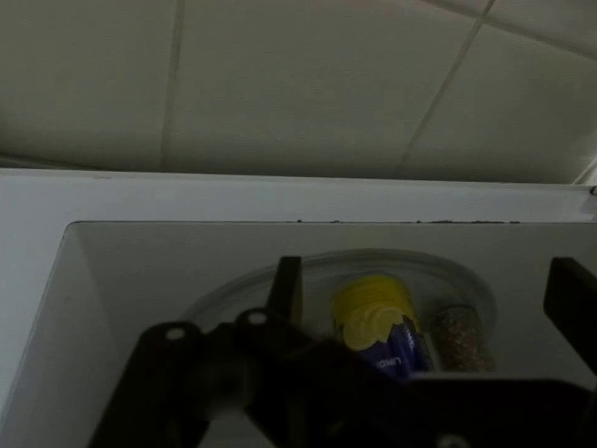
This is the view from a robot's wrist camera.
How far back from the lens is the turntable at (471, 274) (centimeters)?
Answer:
around 31.9 centimeters
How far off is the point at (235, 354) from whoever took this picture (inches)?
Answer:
around 4.5 inches
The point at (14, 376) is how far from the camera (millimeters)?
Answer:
around 191 millimeters
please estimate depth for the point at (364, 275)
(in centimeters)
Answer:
around 30.8 centimeters
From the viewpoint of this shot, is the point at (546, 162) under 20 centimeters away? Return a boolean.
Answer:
false
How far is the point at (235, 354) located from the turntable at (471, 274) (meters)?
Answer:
around 0.249 meters
